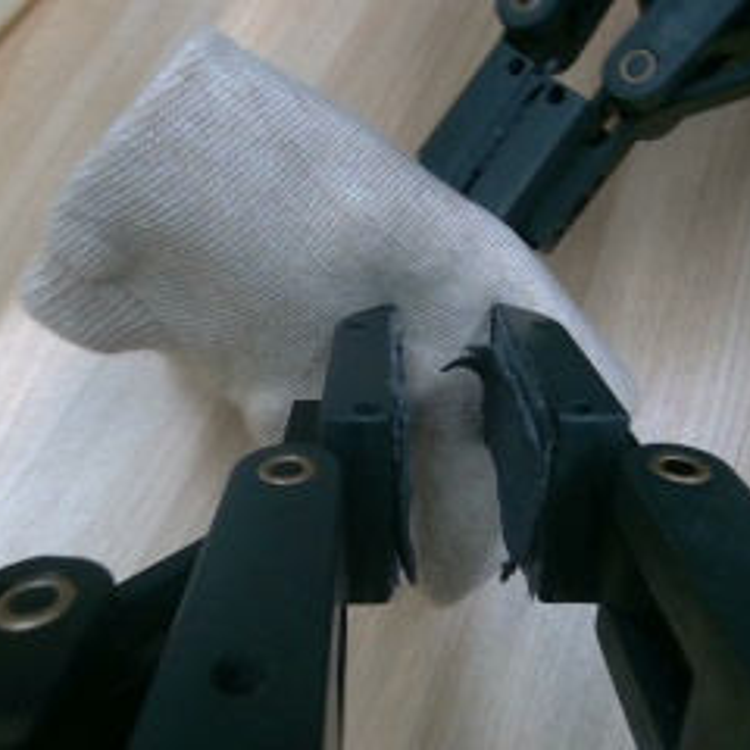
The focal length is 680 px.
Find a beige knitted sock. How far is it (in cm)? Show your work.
Position in the image: (251, 223)
Endpoints: (252, 428), (431, 176)
Size in the image = √((431 - 252)² + (428 - 176)²) = 309 px
True size ≈ 4.6 cm
Distance = focal length × true size / size in the image = 680 × 4.6 / 309 = 10.1 cm
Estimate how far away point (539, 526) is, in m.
0.07
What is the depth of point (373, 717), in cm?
11.6
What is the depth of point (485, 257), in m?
0.09
